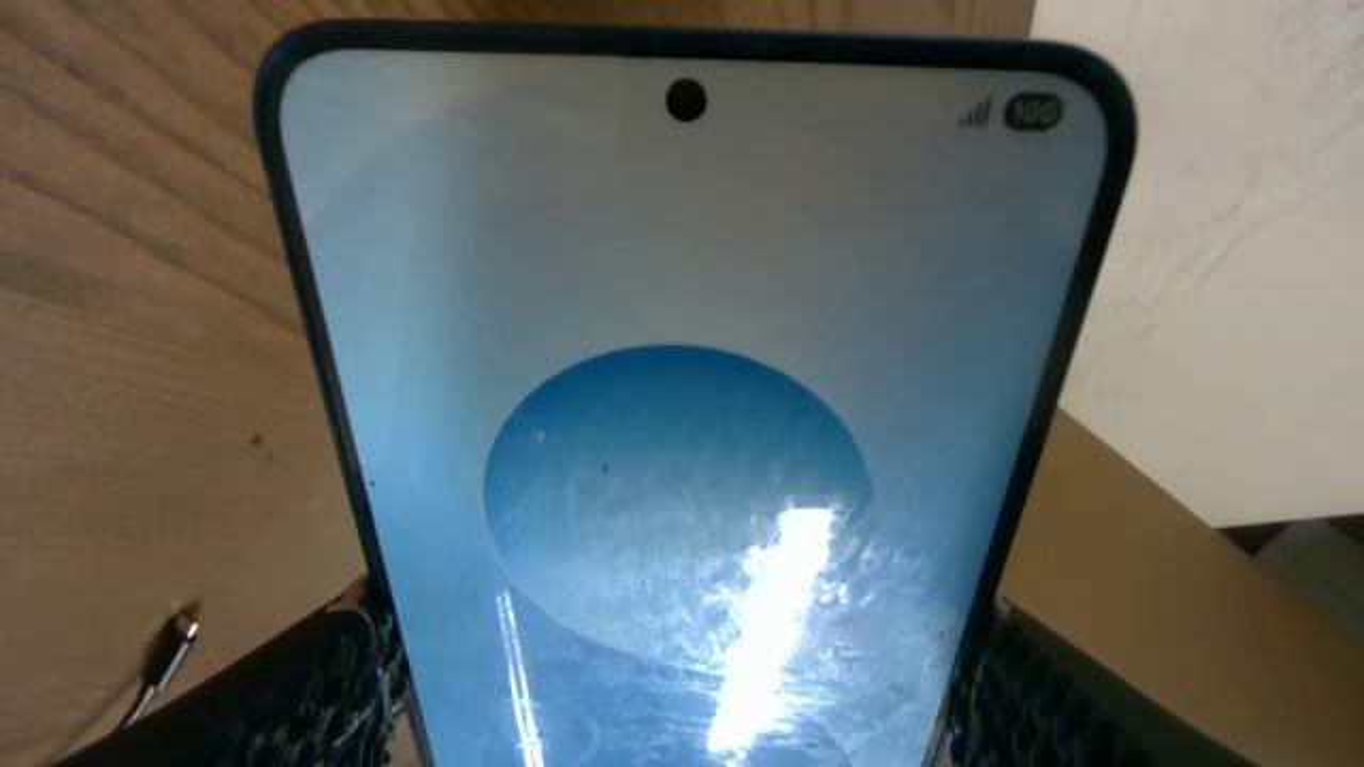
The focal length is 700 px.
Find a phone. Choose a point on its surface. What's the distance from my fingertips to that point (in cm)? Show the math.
Where the fingertips would meet: pixel (680, 629), depth: about 9.5 cm
Phone: pixel (693, 258), depth: about 6.5 cm
Forward = object depth - fingertip depth = 6.5 - 9.5 = -3.0 cm
Right of the fingertips: about 0.2 cm
Down from the fingertips: about -4.5 cm
Distance = sqrt(forward^2 + right^2 + down^2) = sqrt((-3.0)^2 + 0.2^2 + (-4.5)^2) = 5.4 cm
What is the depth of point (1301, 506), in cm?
60.7
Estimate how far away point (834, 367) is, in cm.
6.9
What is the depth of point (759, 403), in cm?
7.1
